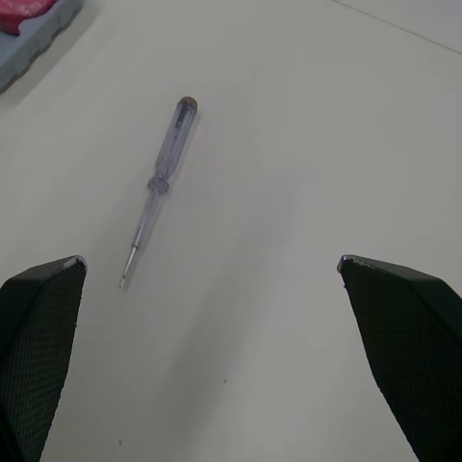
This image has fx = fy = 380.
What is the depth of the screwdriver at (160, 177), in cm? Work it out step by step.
Physical size ≈ 13.1 cm
Endpoints: (120, 287), (191, 97)
Size in pixels = √((191 - 120)² + (287 - 97)²) = 203 px
Distance = focal length × physical size / size in pixels = 380 × 13.1 / 203 = 24.5 cm
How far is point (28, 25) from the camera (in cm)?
24.6
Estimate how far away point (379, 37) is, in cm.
30.4
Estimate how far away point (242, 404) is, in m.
0.20
